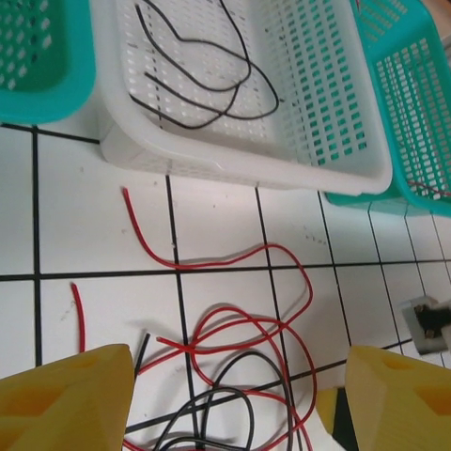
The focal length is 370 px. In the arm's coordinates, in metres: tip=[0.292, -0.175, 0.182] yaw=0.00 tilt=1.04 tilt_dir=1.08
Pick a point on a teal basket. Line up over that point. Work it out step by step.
Teal basket: at (21, 61)
Going straight down, the gripper lands at: (51, 374)
Gap right in the picture ≈ -0.061 m
Gap up in the picture ≈ 0.153 m
Picture right, in the arm's axes = (cos(yaw), sin(yaw)) = (cos(0.00), sin(0.00)) = (1.000, 0.000)
Picture up, in the arm's axes = (-sin(yaw), cos(yaw)) = (0.000, 1.000)
Move = gap right × picture right + gap up × picture up = -0.061 × (1.000, 0.000) + 0.153 × (0.000, 1.000) = (-0.061, 0.153) m
New position = tip + move = (0.292, -0.175) + (-0.061, 0.153) = (0.231, -0.022) m
Length of the move = √((-0.061)² + 0.153²) = 0.165 m
Lined up already (within 0.02 m)? 0.165 ≥ 0.02, so no
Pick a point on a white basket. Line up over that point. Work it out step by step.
White basket: at (323, 143)
Going straight down, the gripper lands at: (51, 374)
Gap right in the picture ≈ 0.197 m
Gap up in the picture ≈ 0.216 m
Picture right, in the arm's axes = (cos(yaw), sin(yaw)) = (cos(0.00), sin(0.00)) = (1.000, 0.000)
Picture up, in the arm's axes = (-sin(yaw), cos(yaw)) = (0.000, 1.000)
Move = gap right × picture right + gap up × picture up = 0.197 × (1.000, 0.000) + 0.216 × (0.000, 1.000) = (0.197, 0.216) m
New position = tip + move = (0.292, -0.175) + (0.197, 0.216) = (0.489, 0.041) m
Length of the move = √(0.197² + 0.216²) = 0.292 m
Lined up already (within 0.02 m)? 0.292 ≥ 0.02, so no
